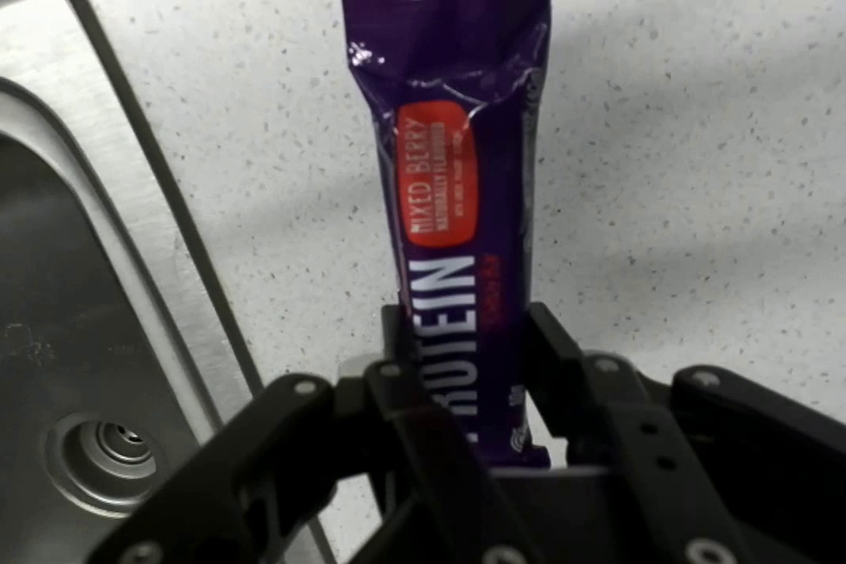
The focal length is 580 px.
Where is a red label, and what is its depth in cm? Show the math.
Position in the image: (437, 159)
Edges: (433, 100), (441, 247)
Size in pixels = √((441 − 433)² + (247 − 100)²) = 147 px
Real size ≈ 3.4 cm
Distance = focal length × real size ÷ size in pixels = 580 × 3.4 ÷ 147 = 13.4 cm
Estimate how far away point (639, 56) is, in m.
0.223
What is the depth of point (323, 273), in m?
0.271
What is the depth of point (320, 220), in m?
0.261
